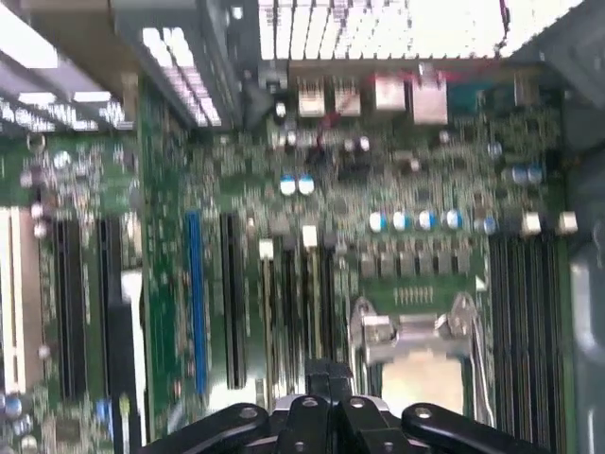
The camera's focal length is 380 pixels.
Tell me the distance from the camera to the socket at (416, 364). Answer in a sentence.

The range from the camera to the socket at (416, 364) is 19.5 centimetres.

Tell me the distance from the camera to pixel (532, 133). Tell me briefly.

The range from the camera to pixel (532, 133) is 20.8 centimetres.

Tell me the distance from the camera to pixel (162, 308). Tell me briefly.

The range from the camera to pixel (162, 308) is 13.7 centimetres.

